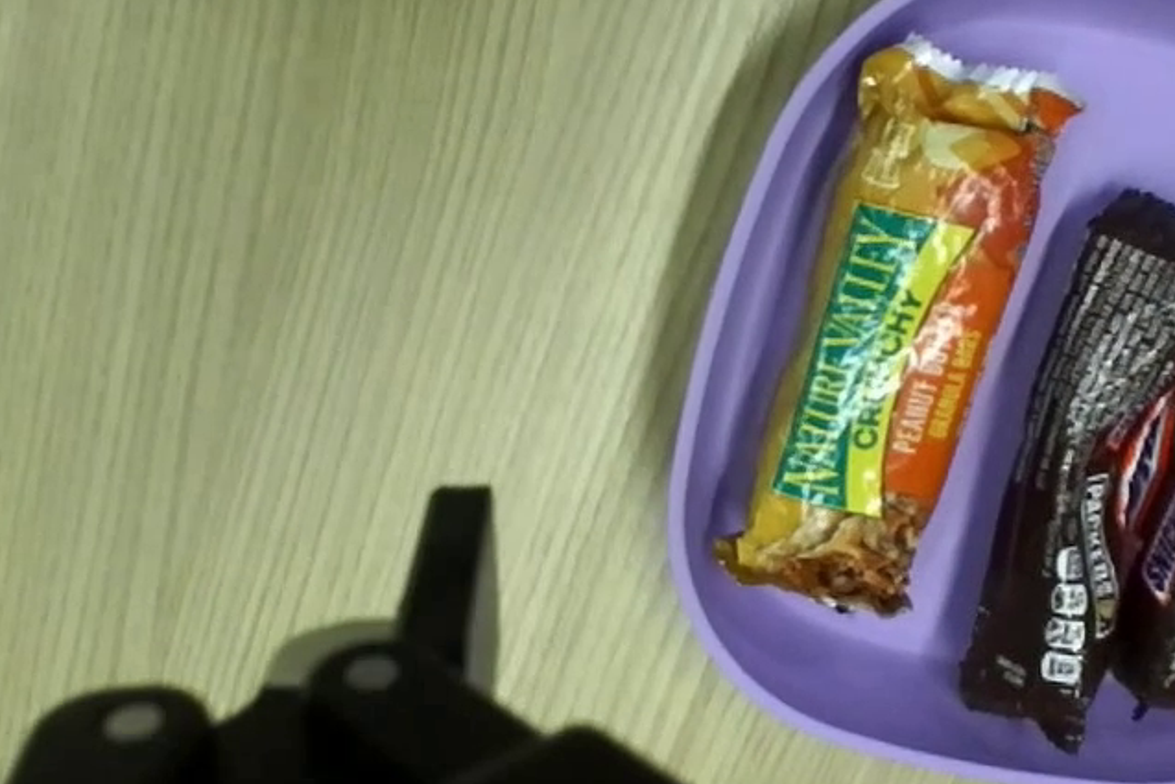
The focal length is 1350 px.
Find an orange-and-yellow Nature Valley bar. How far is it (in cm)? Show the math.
Position in the image: (890, 340)
Opposite edges: (815, 599), (974, 73)
Size in the image = √((974 - 815)² + (599 - 73)²) = 550 px
Real size ≈ 12.2 cm
Distance = focal length × real size / size in the image = 1350 × 12.2 / 550 = 29.9 cm
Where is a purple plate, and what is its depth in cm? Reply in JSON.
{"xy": [1148, 107], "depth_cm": 30.3}
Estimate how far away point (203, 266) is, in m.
0.299
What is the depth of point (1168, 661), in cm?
31.4
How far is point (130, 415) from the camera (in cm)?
30.7
